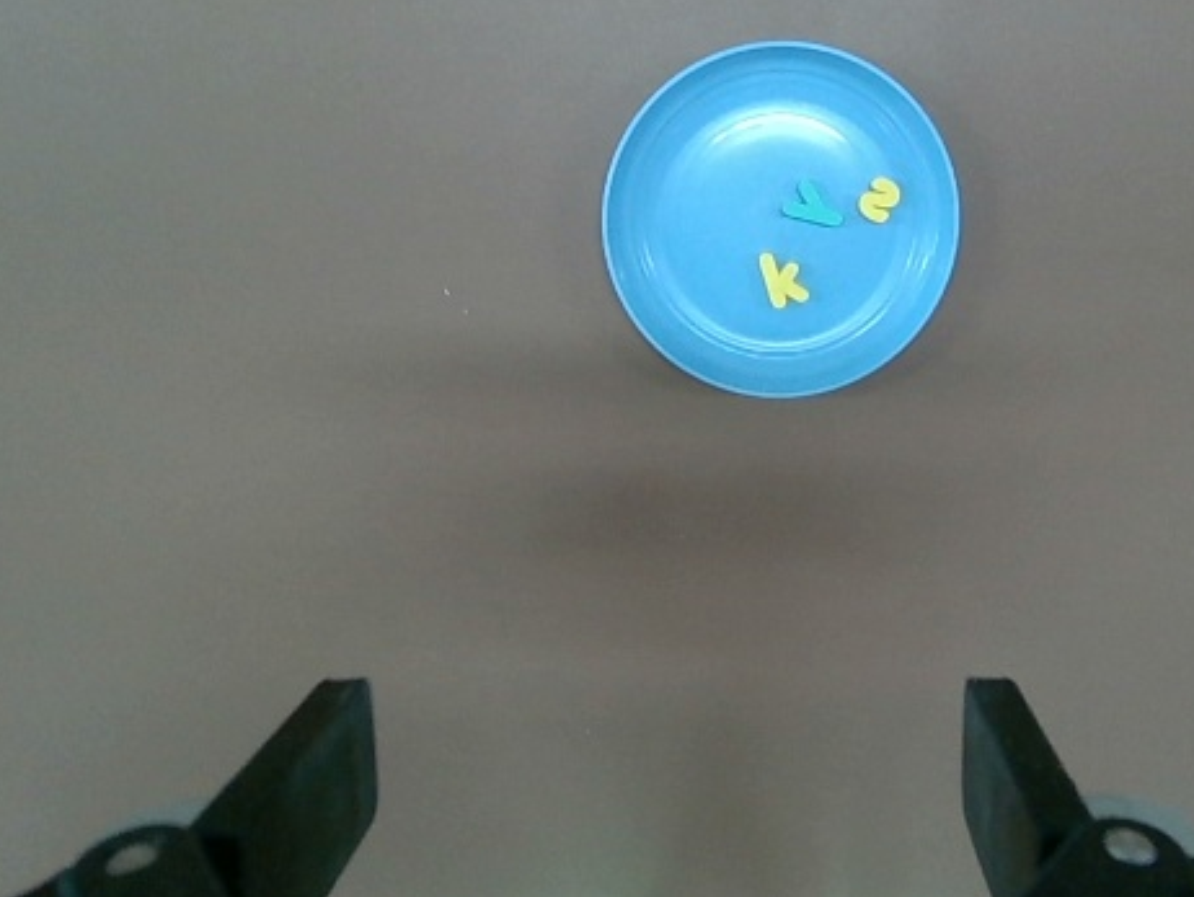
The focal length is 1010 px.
I'm curious how wide the blue plate is.
Options: 114 mm | 196 mm
Answer:
196 mm
Estimate how far from the lens the blue plate is.
Options: 1380 mm | 2141 mm | 889 mm | 573 mm
Answer:
573 mm
